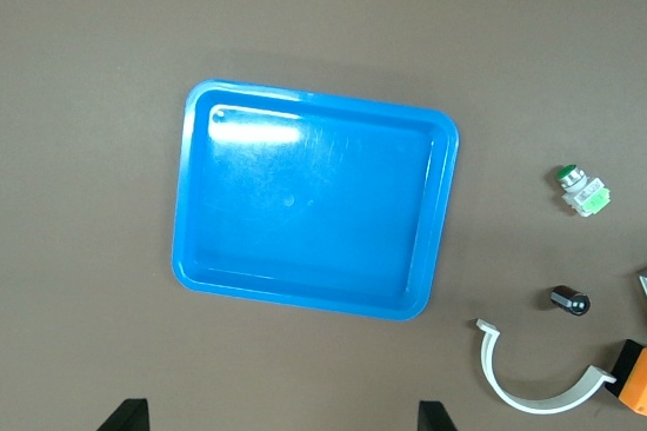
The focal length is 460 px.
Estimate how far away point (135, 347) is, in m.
0.638
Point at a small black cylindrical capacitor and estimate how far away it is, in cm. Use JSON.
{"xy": [573, 302], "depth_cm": 56.0}
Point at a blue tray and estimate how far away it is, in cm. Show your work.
Location: (312, 193)
Opposite edges: (179, 181), (443, 219)
Size in the image = √((443 − 179)² + (219 − 181)²) = 267 px
True size ≈ 33.3 cm
Depth = focal length × true size / size in the image = 460 × 33.3 / 267 = 57.4 cm
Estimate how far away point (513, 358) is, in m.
0.625
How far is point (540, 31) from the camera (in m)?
0.547
